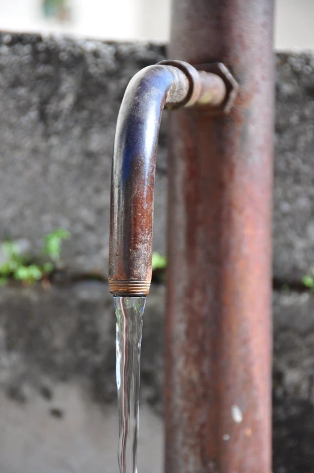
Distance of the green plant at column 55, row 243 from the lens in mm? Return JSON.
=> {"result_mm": 653}
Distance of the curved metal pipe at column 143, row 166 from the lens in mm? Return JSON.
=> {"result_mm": 407}
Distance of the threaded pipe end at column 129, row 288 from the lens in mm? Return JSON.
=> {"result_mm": 401}
